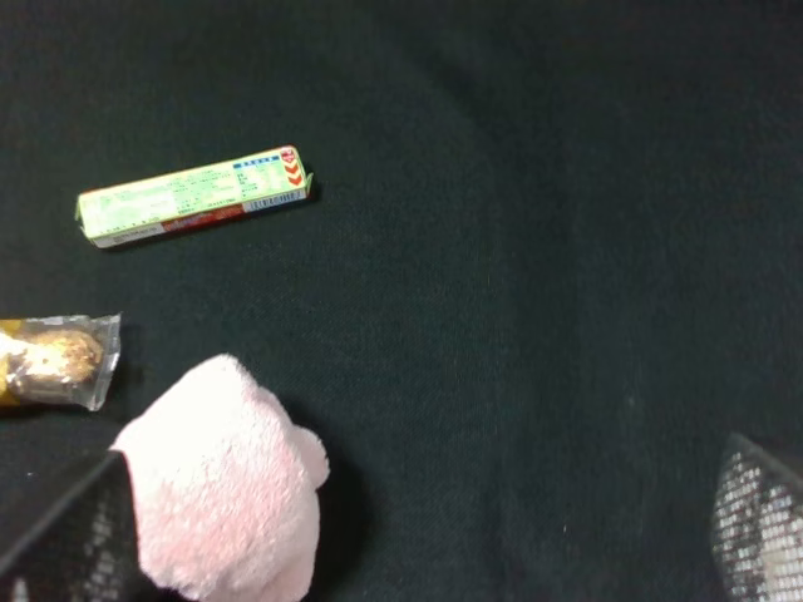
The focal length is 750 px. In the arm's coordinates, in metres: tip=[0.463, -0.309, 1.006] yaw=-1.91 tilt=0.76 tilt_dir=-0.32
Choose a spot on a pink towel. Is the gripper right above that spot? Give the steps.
Pink towel: at (227, 475)
Where the gripper would land: (422, 566)
Error right in the image ≈ -0.083 m
Error up in the image ≈ 0.035 m
Image right, in the arm's axes = (cos(yaw), sin(yaw)) = (cos(-1.91), sin(-1.91)) = (-0.333, -0.943)
Image up, in the arm's axes = (-sin(yaw), cos(yaw)) = (0.943, -0.333)
Move = error right × image right + error up × image up = -0.083 × (-0.333, -0.943) + 0.035 × (0.943, -0.333) = (0.061, 0.067) m
Goal = tip + move = (0.463, -0.309) + (0.061, 0.067) = (0.524, -0.242) m
Distance to move = √(0.061² + 0.067²) = 0.091 m
Lined up (within 0.02 m)? 0.091 ≥ 0.02, so no
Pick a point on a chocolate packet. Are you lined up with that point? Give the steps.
Chocolate packet: at (57, 360)
Where the gripper would land: (422, 566)
Error right in the image ≈ -0.186 m
Error up in the image ≈ 0.102 m
Image right, in the arm's axes = (cos(yaw), sin(yaw)) = (cos(-1.91), sin(-1.91)) = (-0.333, -0.943)
Image up, in the arm's axes = (-sin(yaw), cos(yaw)) = (0.943, -0.333)
Move = error right × image right + error up × image up = -0.186 × (-0.333, -0.943) + 0.102 × (0.943, -0.333) = (0.158, 0.141) m
Goal = tip + move = (0.463, -0.309) + (0.158, 0.141) = (0.621, -0.168) m
Distance to move = √(0.158² + 0.141²) = 0.212 m
Lined up (within 0.02 m)? 0.212 ≥ 0.02, so no
